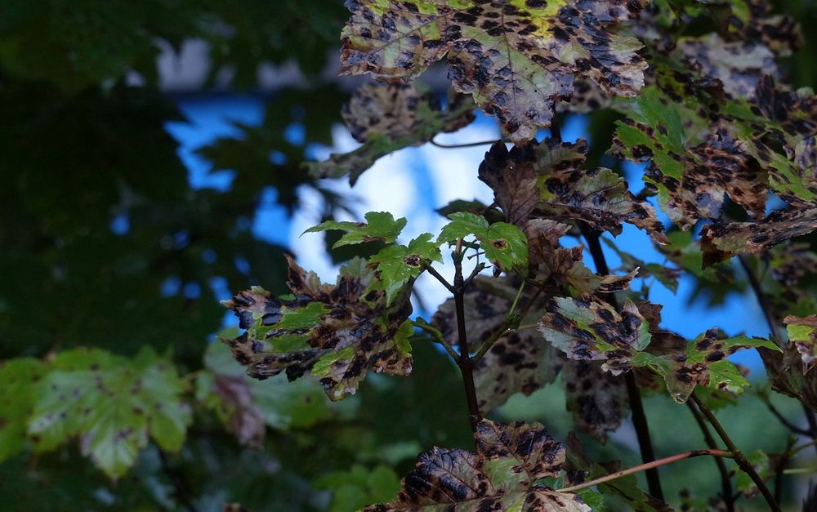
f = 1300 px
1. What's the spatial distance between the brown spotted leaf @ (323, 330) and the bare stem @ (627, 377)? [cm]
Just about 19 cm.
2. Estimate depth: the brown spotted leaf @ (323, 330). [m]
Looks like 0.68 m.
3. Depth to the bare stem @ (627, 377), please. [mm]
Its depth is about 762 mm.
